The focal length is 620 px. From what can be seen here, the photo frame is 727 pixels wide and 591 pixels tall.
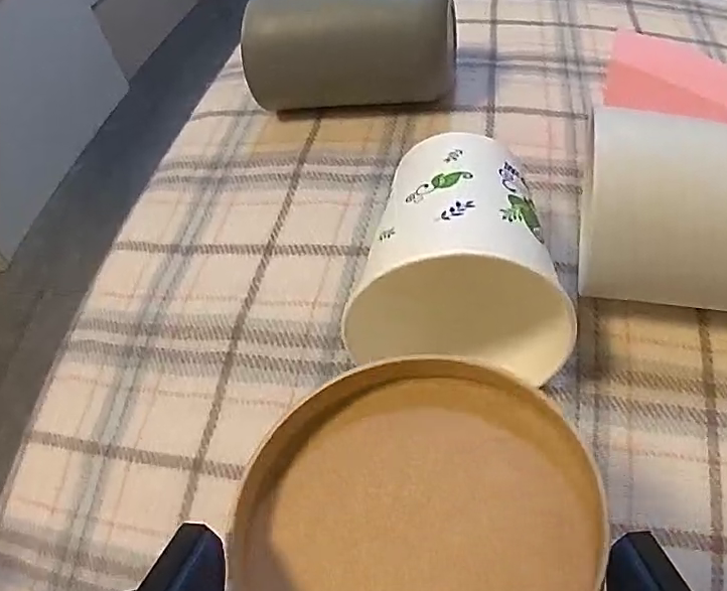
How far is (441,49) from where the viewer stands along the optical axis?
286 mm

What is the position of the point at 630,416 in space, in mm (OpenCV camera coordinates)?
(93, 41, 199)

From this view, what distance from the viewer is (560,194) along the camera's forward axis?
26.7 centimetres

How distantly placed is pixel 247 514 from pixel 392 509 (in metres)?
0.030

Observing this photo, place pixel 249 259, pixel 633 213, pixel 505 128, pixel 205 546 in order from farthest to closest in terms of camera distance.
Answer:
pixel 505 128
pixel 249 259
pixel 633 213
pixel 205 546

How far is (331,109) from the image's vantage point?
337 millimetres

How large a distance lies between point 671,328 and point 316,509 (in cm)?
16.2

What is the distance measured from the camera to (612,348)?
0.707 feet

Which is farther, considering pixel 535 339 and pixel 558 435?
pixel 535 339

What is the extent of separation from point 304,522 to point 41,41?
4.675 ft

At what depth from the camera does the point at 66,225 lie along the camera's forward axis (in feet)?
3.918

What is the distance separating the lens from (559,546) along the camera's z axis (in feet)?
0.340

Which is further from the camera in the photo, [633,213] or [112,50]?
[112,50]

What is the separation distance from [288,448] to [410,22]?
225mm

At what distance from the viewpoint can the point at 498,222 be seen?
0.590ft

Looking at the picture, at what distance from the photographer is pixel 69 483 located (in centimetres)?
22.7

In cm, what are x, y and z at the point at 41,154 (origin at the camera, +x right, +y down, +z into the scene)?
(-71.9, -33.0, 123.4)

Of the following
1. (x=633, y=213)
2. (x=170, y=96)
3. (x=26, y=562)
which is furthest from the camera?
(x=170, y=96)

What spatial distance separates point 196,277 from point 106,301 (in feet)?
0.160

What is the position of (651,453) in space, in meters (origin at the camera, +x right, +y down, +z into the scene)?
(0.097, 0.052, 0.188)

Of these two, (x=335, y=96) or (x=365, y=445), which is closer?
(x=365, y=445)

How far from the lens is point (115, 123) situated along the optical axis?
55.50 inches

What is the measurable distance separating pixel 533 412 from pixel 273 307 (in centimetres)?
15.6
